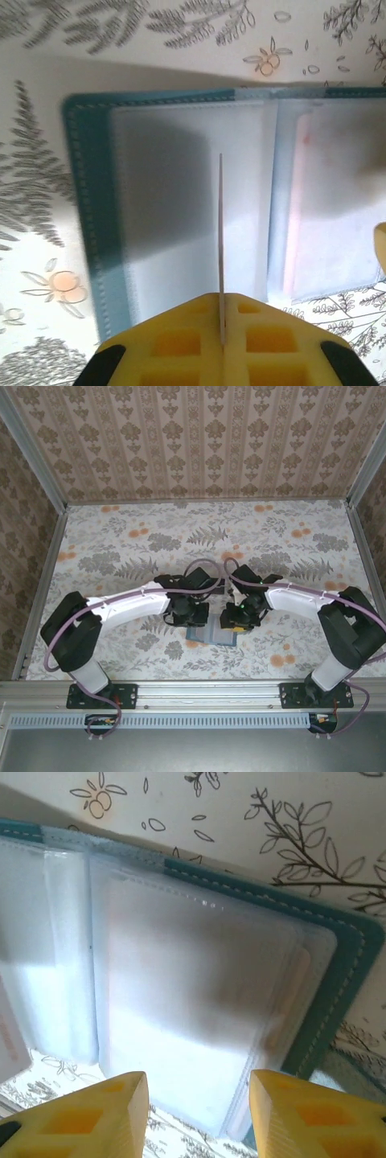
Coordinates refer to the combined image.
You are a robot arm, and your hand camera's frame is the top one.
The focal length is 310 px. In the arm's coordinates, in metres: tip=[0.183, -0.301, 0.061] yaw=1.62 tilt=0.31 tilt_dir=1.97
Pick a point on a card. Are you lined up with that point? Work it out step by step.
Card: pixel (220, 225)
Going straight down, the gripper lands at: (191, 242)
Error right in the picture: about 0.012 m
Error up in the picture: about 0.006 m
Picture right, in the arm's axes = (cos(yaw), sin(yaw)) = (cos(1.62), sin(1.62)) = (-0.049, 0.999)
Picture up, in the arm's axes = (-sin(yaw), cos(yaw)) = (-0.999, -0.049)
Move = error right * picture right + error up * picture up = 0.012 * (-0.049, 0.999) + 0.006 * (-0.999, -0.049) = (-0.007, 0.012) m
Target = tip + move = (0.183, -0.301) + (-0.007, 0.012) = (0.176, -0.289) m
Length of the move = sqrt((-0.007)^2 + 0.012^2) = 0.014 m
Lined up (within 0.02 m)? 0.014 < 0.02, so yes
